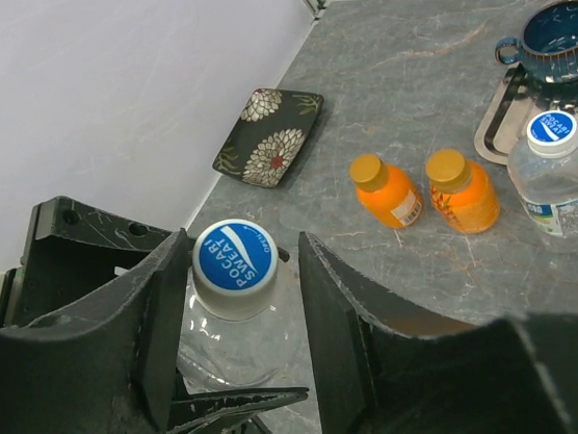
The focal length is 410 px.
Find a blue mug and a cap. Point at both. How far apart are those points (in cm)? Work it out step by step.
Blue mug: at (549, 46), depth ≈ 49.3 cm
Cap: at (235, 254), depth ≈ 13.9 cm
Gap in the image plane ≈ 42.1 cm
Depth gap = 49.3 - 13.9 = 35.4 cm
Total distance = √(gap in the image plane² + depth gap²) = √(42.1² + 35.4²) = 55.0 cm
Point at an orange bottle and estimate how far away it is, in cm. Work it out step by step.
Position in the image: (388, 194)
Edges: (366, 208), (403, 171)
Size in the image = √((403 - 366)² + (208 - 171)²) = 52 px
Real size ≈ 6.1 cm
Depth = focal length × real size / size in the image = 410 × 6.1 / 52 = 48.1 cm
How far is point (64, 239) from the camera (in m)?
0.184
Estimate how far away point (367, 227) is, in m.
0.564
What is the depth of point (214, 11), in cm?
78.1
